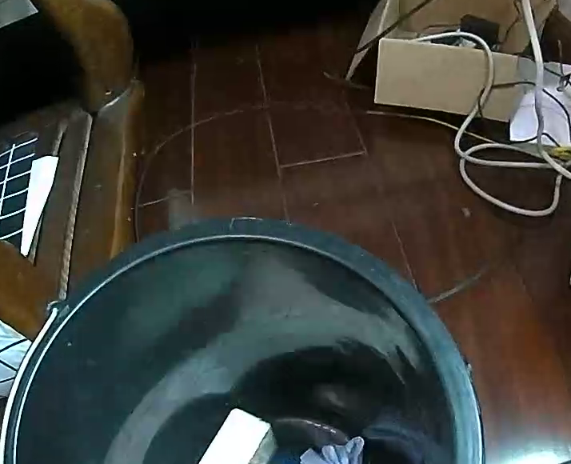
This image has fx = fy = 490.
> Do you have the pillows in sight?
No
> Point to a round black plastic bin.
450,387
